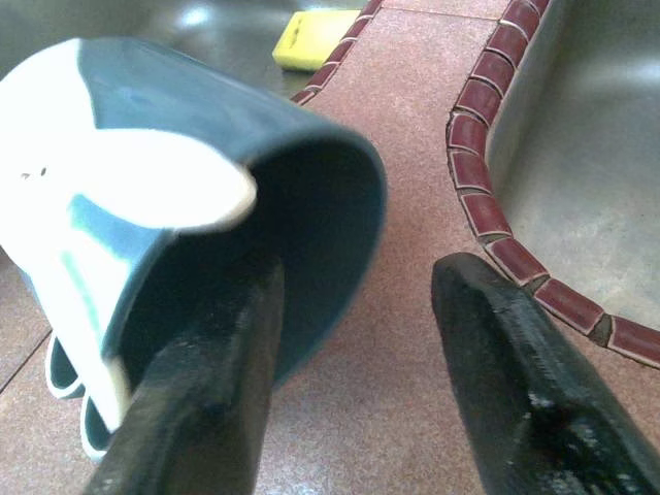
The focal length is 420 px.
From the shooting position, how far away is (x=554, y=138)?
343 millimetres

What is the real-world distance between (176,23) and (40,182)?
545 millimetres

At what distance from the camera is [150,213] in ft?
0.224

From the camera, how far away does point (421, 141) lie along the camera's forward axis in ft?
0.550

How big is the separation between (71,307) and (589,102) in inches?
16.33

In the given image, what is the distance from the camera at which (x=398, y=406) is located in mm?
118

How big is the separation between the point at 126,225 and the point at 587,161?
14.58 inches

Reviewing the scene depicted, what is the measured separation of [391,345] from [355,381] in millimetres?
15

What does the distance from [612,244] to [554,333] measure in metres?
0.290

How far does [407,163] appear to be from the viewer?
0.163m

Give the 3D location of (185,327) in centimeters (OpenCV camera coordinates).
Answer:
(-2.4, 1.4, 6.9)

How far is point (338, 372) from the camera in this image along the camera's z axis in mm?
126

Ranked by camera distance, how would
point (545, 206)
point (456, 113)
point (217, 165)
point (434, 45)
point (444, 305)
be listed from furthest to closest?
point (545, 206) > point (434, 45) > point (456, 113) > point (444, 305) > point (217, 165)

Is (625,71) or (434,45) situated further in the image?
(625,71)

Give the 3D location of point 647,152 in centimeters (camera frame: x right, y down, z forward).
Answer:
(25.8, -7.3, 33.4)

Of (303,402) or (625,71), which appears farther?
(625,71)

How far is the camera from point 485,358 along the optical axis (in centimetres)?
6.9

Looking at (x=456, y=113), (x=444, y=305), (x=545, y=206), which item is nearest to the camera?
(x=444, y=305)

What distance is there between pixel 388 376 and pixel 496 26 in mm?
173

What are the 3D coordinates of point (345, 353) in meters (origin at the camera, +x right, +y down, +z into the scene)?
(0.005, 0.035, 0.129)

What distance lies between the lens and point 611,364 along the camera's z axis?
113mm

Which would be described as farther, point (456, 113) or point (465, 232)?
point (456, 113)

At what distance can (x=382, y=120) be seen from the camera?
0.179m
